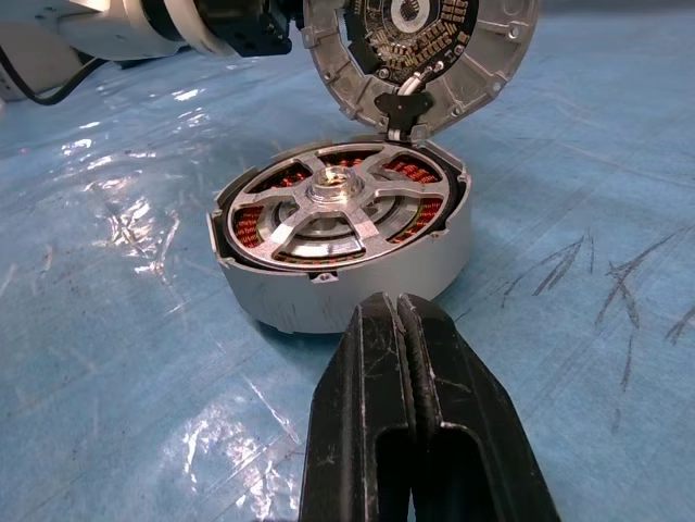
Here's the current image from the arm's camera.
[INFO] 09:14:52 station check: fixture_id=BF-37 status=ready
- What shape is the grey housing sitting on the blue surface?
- It's round, like a short cylinder.
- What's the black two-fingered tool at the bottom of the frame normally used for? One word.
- Gripping
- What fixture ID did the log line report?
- The log reported fixture ID BF-37.
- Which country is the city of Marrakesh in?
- Marrakesh is in Morocco.
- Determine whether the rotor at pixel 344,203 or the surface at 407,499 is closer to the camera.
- The surface at 407,499
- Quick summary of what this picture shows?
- A black gripper points at an opened round motor-like unit with a spoked metal wheel and copper-coloured windings, on a scuffed blue covering with part of a robot arm behind.
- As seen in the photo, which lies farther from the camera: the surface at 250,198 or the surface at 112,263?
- The surface at 112,263
